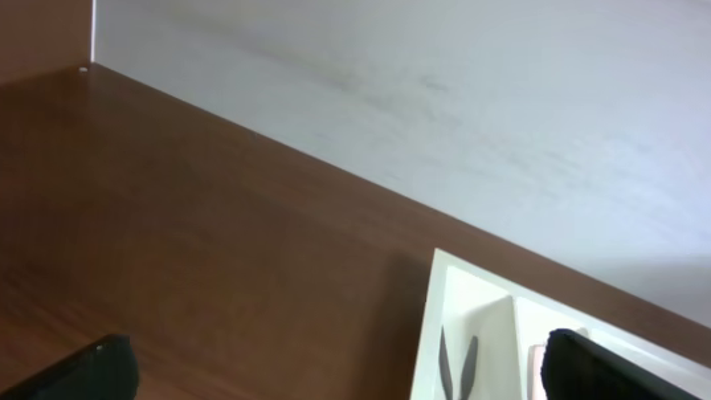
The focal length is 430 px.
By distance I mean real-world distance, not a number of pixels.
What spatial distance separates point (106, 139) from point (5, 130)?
0.102 m

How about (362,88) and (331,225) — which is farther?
(362,88)

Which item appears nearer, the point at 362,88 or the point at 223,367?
the point at 223,367

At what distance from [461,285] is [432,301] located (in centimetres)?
7.0

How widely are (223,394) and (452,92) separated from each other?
0.449 m

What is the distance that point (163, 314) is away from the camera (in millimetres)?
352

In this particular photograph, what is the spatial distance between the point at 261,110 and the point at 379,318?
1.247 feet

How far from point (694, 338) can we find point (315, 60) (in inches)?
25.38

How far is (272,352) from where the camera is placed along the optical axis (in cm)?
35.7

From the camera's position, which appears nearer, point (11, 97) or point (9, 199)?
point (9, 199)

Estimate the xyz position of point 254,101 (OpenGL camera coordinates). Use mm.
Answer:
(-154, 150, -652)

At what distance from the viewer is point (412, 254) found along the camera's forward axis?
1.759 ft

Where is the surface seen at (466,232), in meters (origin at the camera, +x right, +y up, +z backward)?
(0.160, -0.047, -0.627)

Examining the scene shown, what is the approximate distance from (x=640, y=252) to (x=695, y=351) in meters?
0.139

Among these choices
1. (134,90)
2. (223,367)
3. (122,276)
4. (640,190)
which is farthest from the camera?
(134,90)

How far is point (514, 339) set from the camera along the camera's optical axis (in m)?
0.410

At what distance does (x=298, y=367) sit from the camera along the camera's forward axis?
355mm

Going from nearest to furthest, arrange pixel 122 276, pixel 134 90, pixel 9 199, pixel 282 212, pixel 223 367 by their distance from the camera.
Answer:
pixel 223 367, pixel 122 276, pixel 9 199, pixel 282 212, pixel 134 90

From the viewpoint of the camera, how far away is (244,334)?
1.188 ft

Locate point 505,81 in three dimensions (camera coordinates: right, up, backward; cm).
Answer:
(19.1, 15.1, -55.4)

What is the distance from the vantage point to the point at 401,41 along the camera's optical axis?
562 mm

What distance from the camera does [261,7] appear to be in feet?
1.914

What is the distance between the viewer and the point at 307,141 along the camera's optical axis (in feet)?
2.167
